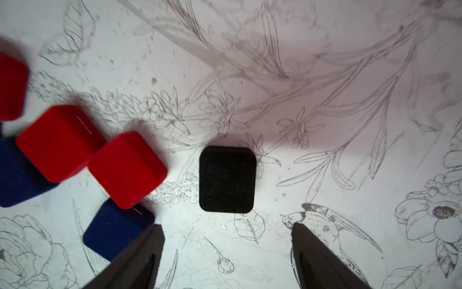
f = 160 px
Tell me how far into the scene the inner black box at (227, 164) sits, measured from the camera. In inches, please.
5.8 in

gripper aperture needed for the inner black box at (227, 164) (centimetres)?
5.2 cm

